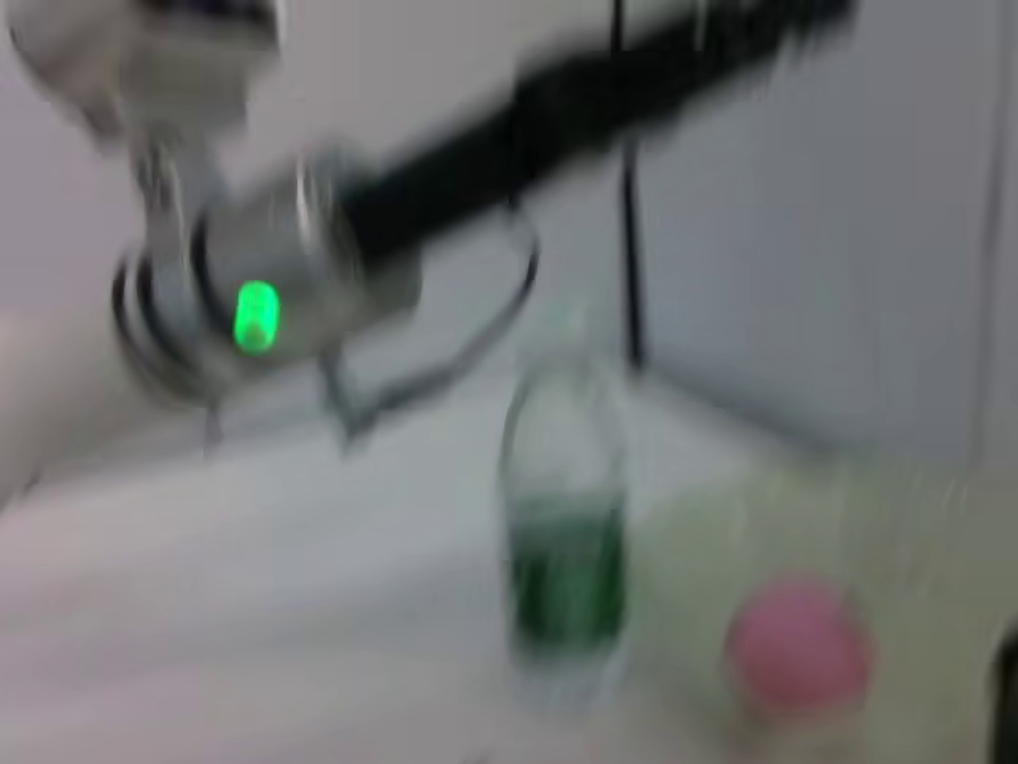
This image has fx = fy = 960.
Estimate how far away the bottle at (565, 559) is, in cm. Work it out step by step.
Real size ≈ 17.9 cm
Opposite edges: (556, 332), (572, 707)
Size in the image = √((572 - 556)² + (707 - 332)²) = 375 px
Distance from the camera = focal length · real size / size in the image = 960 · 17.9 / 375 = 45.8 cm
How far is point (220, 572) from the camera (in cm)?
61.9
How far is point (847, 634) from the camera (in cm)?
41.1
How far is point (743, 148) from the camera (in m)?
0.709
